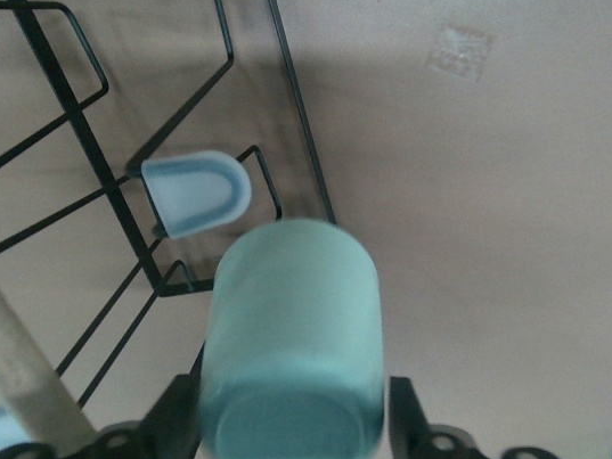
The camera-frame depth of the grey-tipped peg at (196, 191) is 4.3in.
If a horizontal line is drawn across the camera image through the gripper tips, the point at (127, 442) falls below it.
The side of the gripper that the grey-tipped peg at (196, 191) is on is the left.
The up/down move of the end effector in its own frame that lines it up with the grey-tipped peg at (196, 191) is 3.0in up.
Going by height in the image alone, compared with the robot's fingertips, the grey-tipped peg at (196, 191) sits higher.
